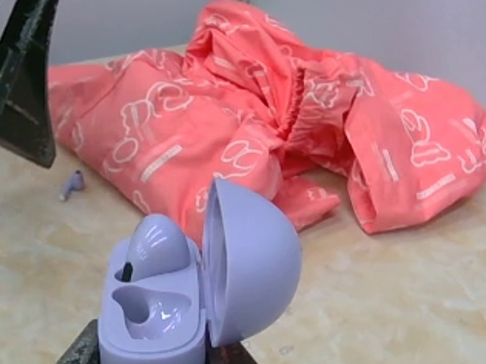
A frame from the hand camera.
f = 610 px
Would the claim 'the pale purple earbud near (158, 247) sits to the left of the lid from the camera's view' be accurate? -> yes
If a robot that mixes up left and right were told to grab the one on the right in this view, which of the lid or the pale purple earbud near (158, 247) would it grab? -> the pale purple earbud
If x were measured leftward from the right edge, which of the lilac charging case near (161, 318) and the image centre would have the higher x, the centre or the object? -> the object
